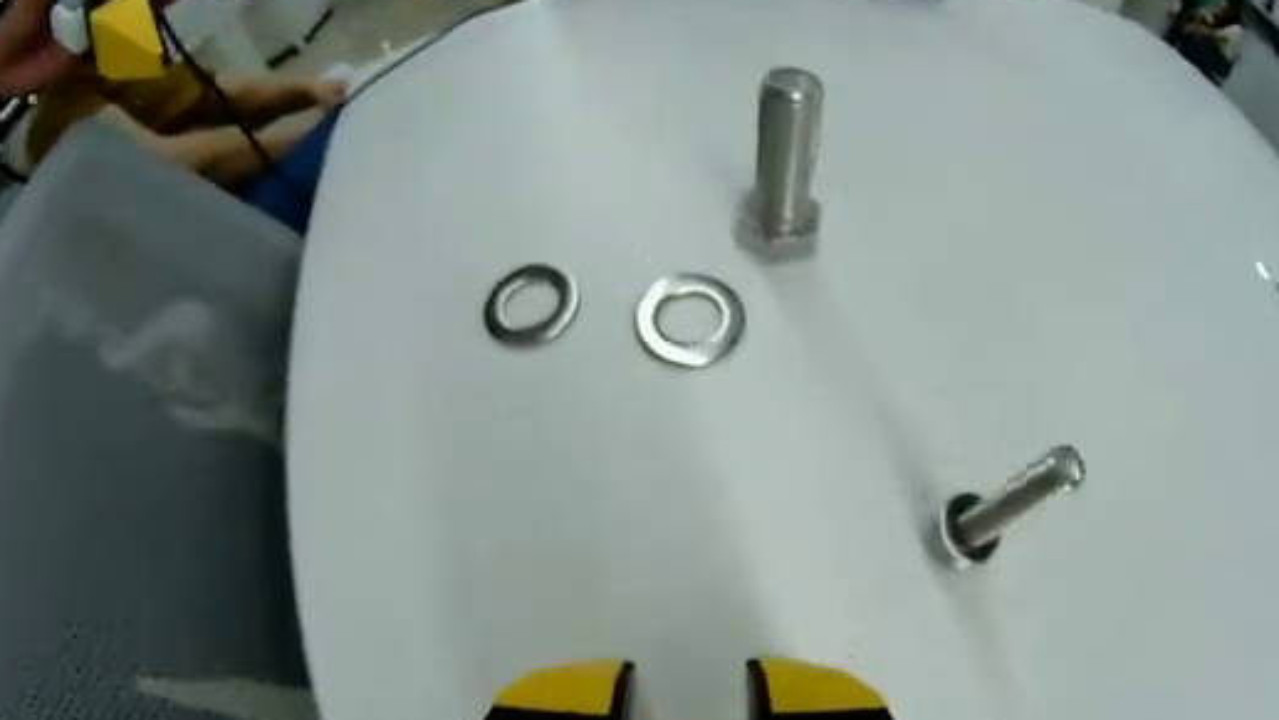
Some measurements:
The washer @ 681,285 sits 0.18 m from the camera.
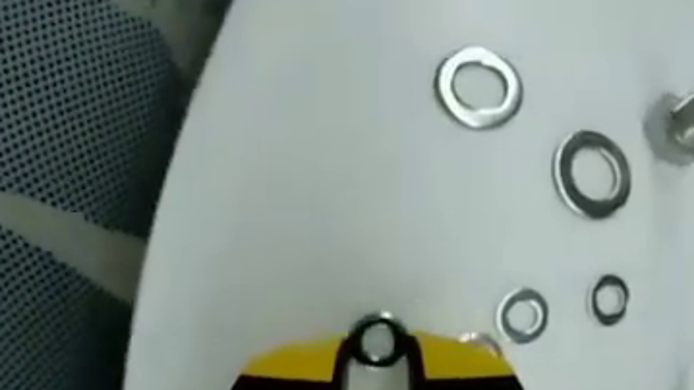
The small washer @ 491,116 sits 0.15 m from the camera.
